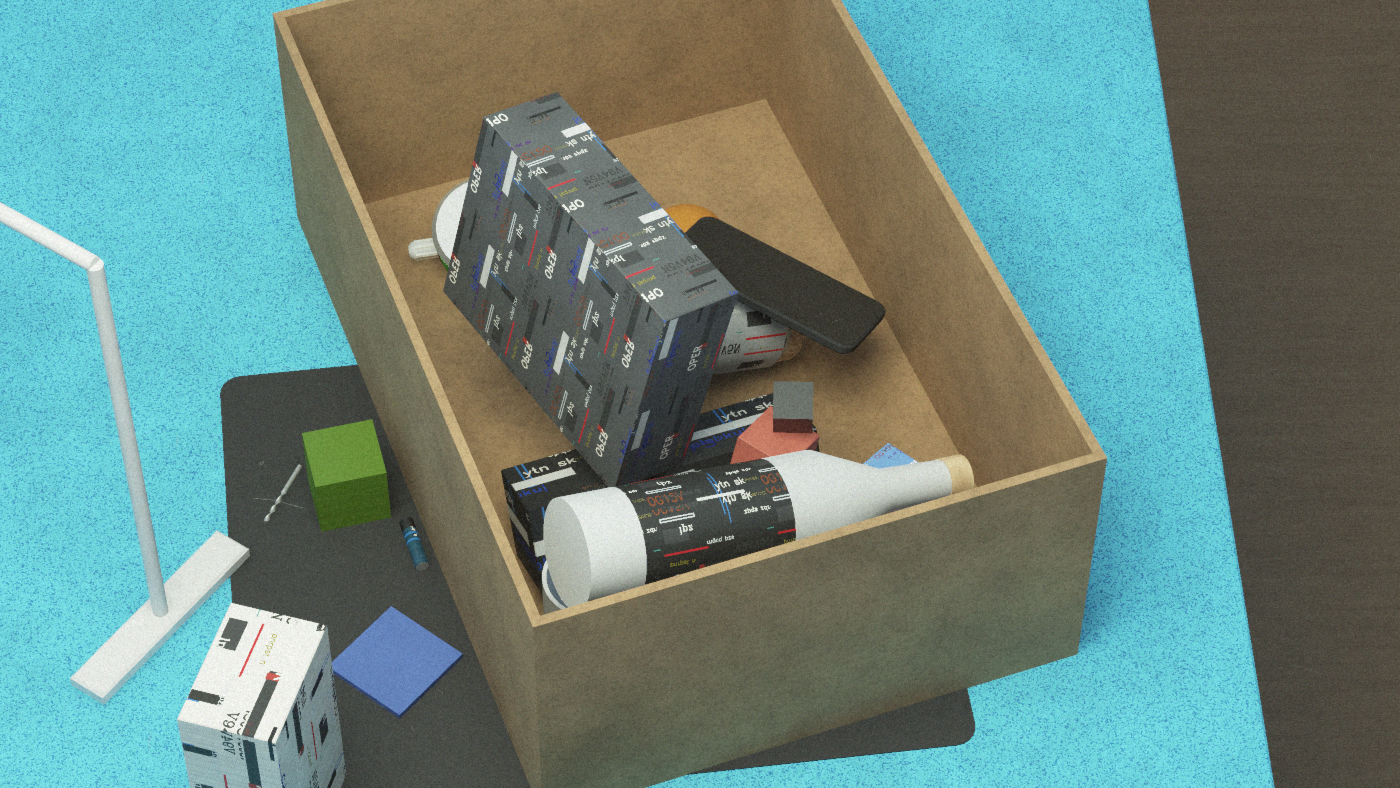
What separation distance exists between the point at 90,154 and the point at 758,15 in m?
0.55

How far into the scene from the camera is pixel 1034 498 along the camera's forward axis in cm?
227.4

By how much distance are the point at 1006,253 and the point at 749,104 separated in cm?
25.6

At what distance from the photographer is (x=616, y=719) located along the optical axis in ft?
7.51

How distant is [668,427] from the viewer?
237.4 cm

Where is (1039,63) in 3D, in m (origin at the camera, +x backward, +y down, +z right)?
(-2.825, -0.272, 0.279)

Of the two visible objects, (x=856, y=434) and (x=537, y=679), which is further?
(x=856, y=434)

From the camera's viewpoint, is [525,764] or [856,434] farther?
[856,434]

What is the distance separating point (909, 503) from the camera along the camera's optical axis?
2.35 metres

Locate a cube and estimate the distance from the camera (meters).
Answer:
(792, 407), 2.377 meters

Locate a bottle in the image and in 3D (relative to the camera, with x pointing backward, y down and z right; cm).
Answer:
(723, 516), at (-226.5, 8.1, 1.5)

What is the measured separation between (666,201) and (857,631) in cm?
52.6

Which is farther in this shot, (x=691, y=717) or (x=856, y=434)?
(x=856, y=434)

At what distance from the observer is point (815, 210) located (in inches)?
106.77

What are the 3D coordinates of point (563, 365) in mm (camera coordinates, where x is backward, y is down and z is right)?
(-2389, -20, -95)

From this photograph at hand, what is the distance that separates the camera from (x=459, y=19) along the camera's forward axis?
8.541 ft

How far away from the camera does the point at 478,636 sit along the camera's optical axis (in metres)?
2.40

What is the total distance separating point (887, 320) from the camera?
263.5cm

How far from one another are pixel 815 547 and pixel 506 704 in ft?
0.90
